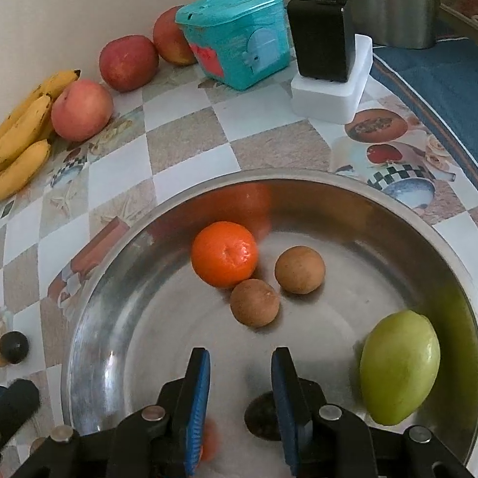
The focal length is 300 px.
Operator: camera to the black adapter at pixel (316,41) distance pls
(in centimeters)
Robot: 15.0 cm.
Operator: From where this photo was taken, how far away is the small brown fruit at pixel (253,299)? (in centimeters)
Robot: The depth is 15.8 cm.
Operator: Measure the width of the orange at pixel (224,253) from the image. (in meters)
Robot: The orange at pixel (224,253): about 0.038 m.
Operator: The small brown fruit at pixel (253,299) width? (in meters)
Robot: Maybe 0.027 m.
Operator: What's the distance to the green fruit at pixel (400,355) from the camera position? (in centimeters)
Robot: It's about 11.3 cm away.
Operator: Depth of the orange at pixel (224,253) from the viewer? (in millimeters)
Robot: Approximately 161 mm.
